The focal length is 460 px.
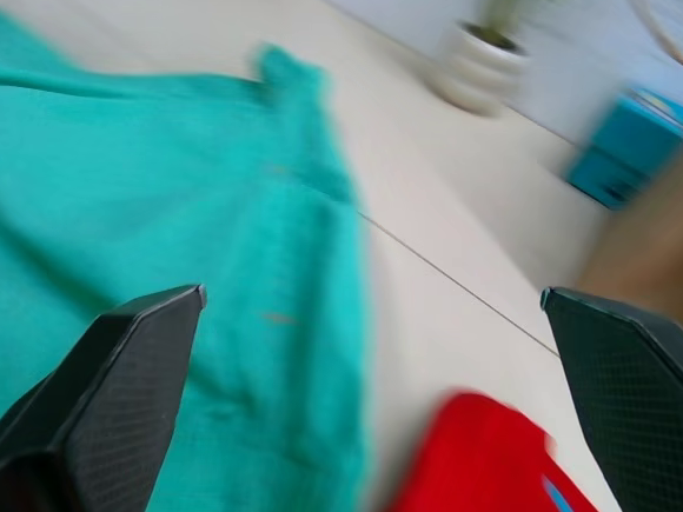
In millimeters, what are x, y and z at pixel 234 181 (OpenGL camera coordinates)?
(-63, 44, -273)

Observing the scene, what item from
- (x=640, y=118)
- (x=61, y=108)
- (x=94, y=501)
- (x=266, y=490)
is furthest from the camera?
(x=640, y=118)

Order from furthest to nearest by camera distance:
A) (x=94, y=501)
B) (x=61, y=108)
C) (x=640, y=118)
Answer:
(x=640, y=118) → (x=61, y=108) → (x=94, y=501)

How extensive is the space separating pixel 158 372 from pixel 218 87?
12.86 inches

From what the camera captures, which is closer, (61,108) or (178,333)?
(178,333)

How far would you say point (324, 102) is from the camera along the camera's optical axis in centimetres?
40.4

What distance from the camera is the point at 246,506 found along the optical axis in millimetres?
147

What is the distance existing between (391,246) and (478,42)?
358mm

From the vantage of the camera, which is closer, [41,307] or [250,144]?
[41,307]

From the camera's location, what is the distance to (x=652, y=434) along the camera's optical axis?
0.066 meters

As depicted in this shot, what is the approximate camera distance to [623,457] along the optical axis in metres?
0.073

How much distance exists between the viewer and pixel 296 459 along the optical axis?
16.0 cm

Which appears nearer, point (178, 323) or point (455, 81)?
point (178, 323)

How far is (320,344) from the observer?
20.1cm

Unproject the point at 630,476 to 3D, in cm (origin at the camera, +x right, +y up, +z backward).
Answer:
(4.5, -3.5, -7.1)

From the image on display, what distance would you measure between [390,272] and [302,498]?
0.139 m

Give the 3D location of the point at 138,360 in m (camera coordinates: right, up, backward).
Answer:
(-0.031, -0.016, -0.072)

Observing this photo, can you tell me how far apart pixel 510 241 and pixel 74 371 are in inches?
12.45

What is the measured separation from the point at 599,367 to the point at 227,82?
14.13 inches

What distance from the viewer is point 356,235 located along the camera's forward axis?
0.891 feet

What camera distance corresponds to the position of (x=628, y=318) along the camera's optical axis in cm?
7.2

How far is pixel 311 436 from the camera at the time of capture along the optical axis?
0.547 ft
